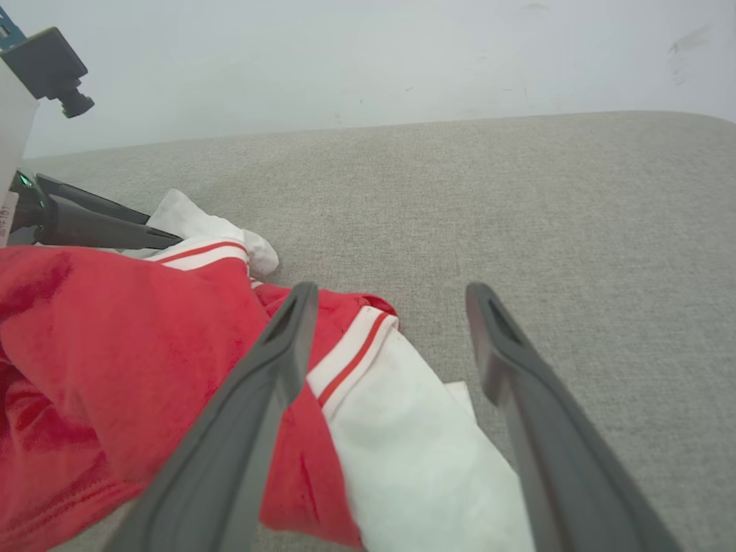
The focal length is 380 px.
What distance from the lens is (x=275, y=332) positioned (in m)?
0.09

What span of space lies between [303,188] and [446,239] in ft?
0.43

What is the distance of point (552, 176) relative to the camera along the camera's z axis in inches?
11.09

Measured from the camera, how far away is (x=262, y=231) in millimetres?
273

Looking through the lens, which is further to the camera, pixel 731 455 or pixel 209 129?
pixel 209 129

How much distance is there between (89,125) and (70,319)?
24.14 inches

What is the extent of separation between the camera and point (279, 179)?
32.3 cm

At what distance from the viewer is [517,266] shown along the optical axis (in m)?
0.22

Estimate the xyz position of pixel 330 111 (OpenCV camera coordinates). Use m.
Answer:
(-0.056, -0.246, 0.558)

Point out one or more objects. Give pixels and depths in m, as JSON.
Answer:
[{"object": "printed sticker", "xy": [1, 225], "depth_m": 0.185}]

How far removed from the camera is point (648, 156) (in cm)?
29.3

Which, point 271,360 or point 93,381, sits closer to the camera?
point 271,360

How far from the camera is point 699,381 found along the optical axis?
165 mm

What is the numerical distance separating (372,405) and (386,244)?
12.3 centimetres

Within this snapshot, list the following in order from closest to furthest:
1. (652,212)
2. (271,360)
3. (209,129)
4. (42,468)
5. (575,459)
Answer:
1. (575,459)
2. (271,360)
3. (42,468)
4. (652,212)
5. (209,129)

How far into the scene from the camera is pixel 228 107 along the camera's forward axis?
56.9 centimetres

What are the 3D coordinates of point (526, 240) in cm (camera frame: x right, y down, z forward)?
(10.2, -2.3, 23.5)

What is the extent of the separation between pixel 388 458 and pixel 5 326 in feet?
0.57
